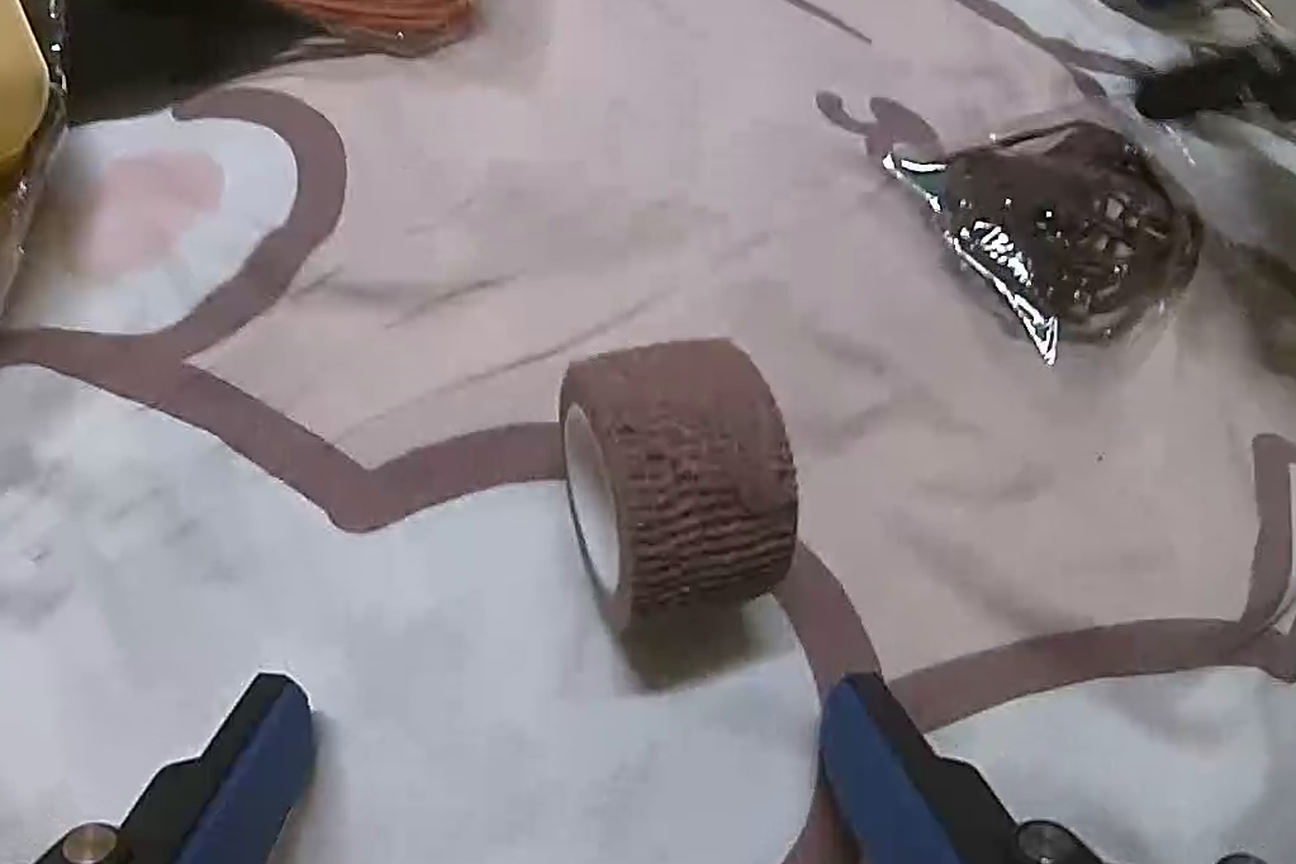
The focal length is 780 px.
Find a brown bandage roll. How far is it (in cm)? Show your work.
Location: (677, 449)
Endpoints: (650, 346), (711, 606)
Apparent span = sqrt((711 - 650)^2 + (606 - 346)^2) = 267 px
Real span ≈ 3.8 cm
Depth = focal length * real span / apparent span = 780 * 3.8 / 267 = 11.1 cm
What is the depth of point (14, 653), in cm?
12.3
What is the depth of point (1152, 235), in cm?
17.5
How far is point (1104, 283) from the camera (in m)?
0.16
